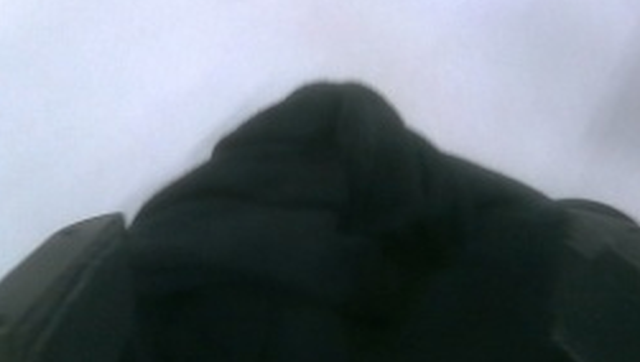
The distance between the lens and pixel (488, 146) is 257mm.
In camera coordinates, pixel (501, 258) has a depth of 207mm.
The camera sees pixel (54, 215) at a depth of 195mm.
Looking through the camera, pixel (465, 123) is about 260mm away.
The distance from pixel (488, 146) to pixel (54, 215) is 185mm.
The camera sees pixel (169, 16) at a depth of 250mm.
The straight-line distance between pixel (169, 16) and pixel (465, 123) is 143mm.
